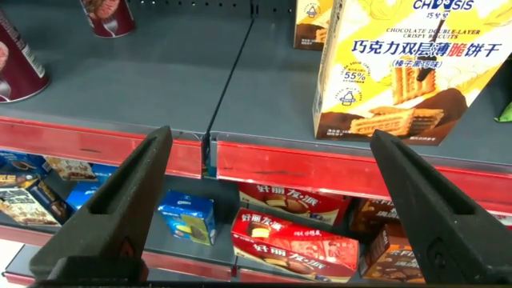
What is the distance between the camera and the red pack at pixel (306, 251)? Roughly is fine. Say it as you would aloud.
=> forty-nine centimetres
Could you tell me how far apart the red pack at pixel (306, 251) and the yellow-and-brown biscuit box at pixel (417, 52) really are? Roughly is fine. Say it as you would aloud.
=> forty-one centimetres
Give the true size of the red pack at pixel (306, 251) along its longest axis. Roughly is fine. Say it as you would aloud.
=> twenty-four centimetres
